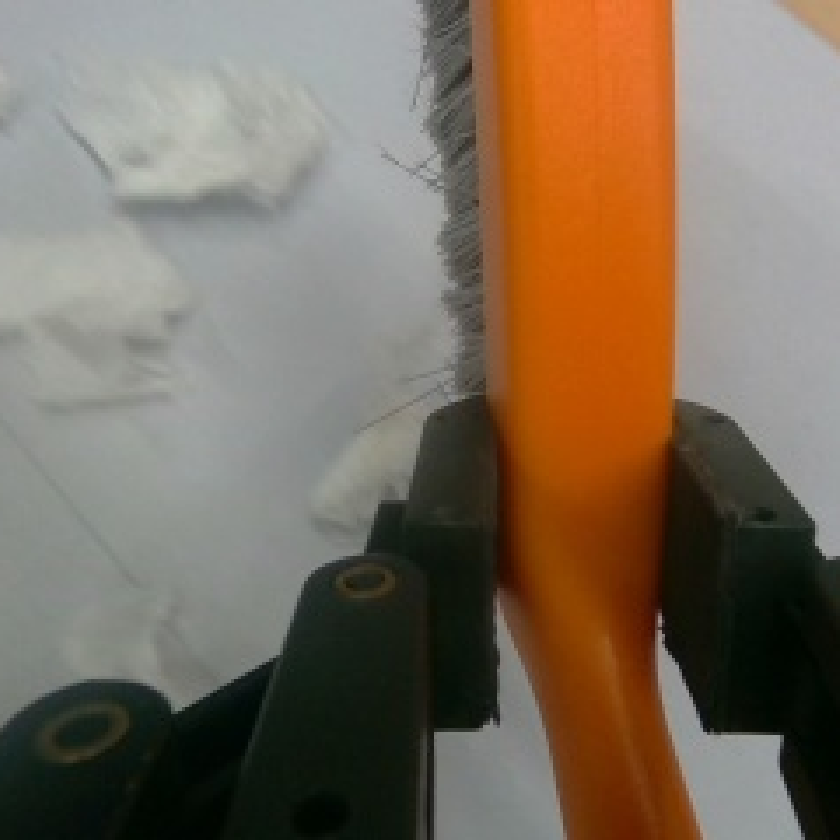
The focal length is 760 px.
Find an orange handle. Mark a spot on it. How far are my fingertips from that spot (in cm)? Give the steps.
Where the fingertips would meet: pixel (566, 463), depth ~ 11.2 cm
Orange handle: pixel (572, 57), depth ~ 8.3 cm
Forward = object depth - fingertip depth = 8.3 - 11.2 = -2.9 cm
Right of the fingertips ~ -0.2 cm
Down from the fingertips ~ -4.6 cm
Distance = sqrt(forward**2 + right**2 + down**2) = sqrt((-2.9)**2 + (-0.2)**2 + (-4.6)**2) = 5.4 cm
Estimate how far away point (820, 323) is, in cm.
24.6
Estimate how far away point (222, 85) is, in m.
0.238
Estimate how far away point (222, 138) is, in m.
0.228
